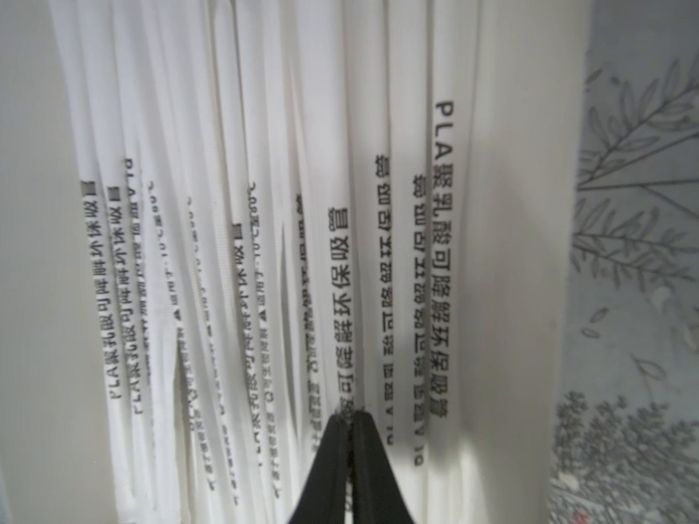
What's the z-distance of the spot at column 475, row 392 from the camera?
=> The spot at column 475, row 392 has a depth from the camera of 9.7 centimeters.
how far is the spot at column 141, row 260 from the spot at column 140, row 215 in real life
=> A straight line from the spot at column 140, row 215 to the spot at column 141, row 260 would be 1.6 centimeters long.
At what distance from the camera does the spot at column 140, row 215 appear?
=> The camera is separated from the spot at column 140, row 215 by 11.3 centimeters.
